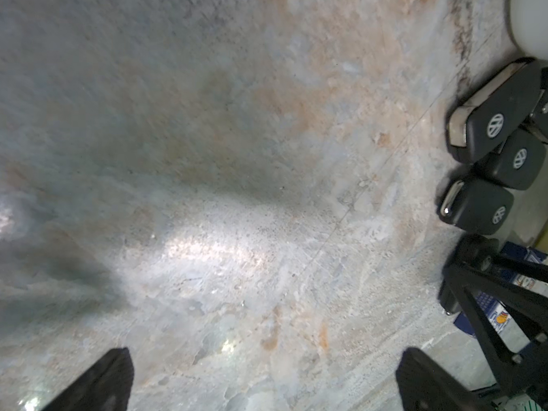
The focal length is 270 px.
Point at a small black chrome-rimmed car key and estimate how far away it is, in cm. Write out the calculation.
Position in the image: (498, 107)
Edge pixels: (449, 151), (540, 74)
Size in pixels = √((540 - 449)² + (151 - 74)²) = 119 px
Actual size ≈ 6.5 cm
Distance = focal length × actual size / size in pixels = 270 × 6.5 / 119 = 14.7 cm
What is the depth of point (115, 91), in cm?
8.5
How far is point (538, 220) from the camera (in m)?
0.269
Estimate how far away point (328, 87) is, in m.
0.117
